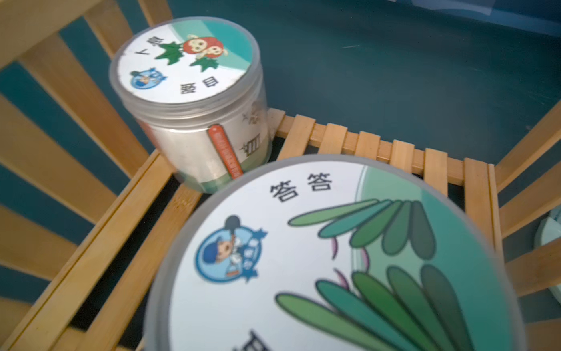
Is point (65, 159) or is point (316, 53) the farther one from the camera? -> point (316, 53)
distance from camera to point (199, 129)? Use centimetres. Number only. -> 16.5
Need depth of point (403, 76) from the camera. Use centimetres. Number only. -> 30.7
In this picture, how far from the camera is point (113, 123)? Use centimetres. Number only. -> 20.1
Depth-wise, point (493, 153) or point (138, 85): which comes first? -> point (138, 85)
Estimate, in the real 3D scene, the distance from point (199, 129) to point (403, 76). Use centimetres. Number only. -> 26.0
